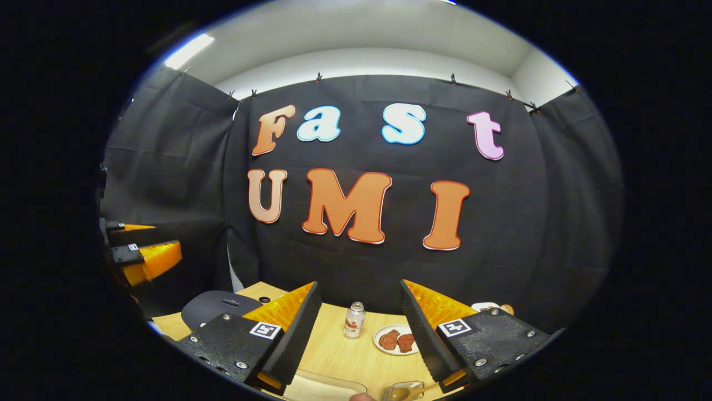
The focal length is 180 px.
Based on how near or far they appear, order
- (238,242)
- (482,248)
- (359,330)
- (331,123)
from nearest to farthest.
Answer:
(359,330) → (482,248) → (331,123) → (238,242)

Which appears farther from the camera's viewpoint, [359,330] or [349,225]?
[349,225]

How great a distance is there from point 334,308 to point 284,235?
0.436 metres

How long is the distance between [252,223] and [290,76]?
110.9cm

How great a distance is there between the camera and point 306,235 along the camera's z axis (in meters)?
0.741

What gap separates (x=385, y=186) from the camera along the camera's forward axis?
673 millimetres

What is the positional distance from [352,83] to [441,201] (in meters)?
0.775

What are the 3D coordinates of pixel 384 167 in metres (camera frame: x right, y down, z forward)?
(0.103, -0.161, 0.678)

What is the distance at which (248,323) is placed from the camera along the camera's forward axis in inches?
2.41

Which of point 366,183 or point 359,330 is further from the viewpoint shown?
point 366,183

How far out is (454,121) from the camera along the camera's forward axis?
0.623 metres

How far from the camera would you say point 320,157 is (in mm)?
734

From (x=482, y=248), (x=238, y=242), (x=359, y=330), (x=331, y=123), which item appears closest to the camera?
(x=359, y=330)

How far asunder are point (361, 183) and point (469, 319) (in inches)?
25.71

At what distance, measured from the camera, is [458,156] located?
620 mm

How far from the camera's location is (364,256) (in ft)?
2.259

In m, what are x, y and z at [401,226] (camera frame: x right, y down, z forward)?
(0.166, 0.098, 0.661)

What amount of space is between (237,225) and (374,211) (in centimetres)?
76.5

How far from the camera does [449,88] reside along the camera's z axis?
62.6cm

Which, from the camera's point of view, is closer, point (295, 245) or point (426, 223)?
point (426, 223)

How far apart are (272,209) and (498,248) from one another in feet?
3.418

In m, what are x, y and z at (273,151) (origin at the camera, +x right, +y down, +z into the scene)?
(-0.423, -0.302, 0.792)

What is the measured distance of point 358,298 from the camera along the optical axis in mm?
690
